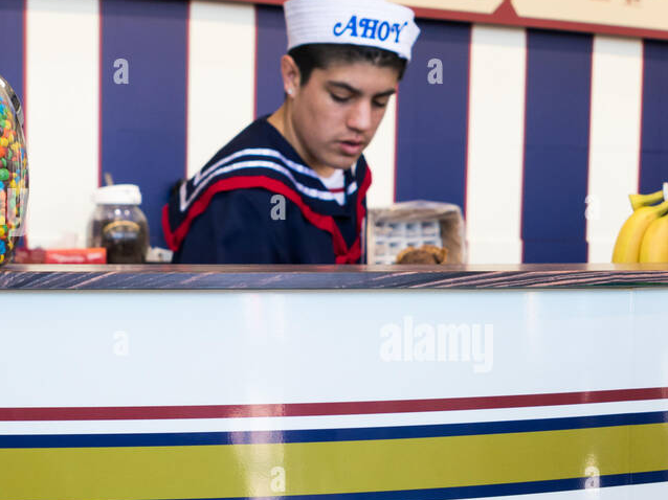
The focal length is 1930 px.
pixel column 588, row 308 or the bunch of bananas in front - Pixel column 588, row 308.
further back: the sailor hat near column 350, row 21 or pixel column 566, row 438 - The sailor hat near column 350, row 21.
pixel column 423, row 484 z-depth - 6.9 ft.
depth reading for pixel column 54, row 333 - 6.7 ft.
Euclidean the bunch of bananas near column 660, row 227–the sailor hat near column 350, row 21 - 2.2 ft.
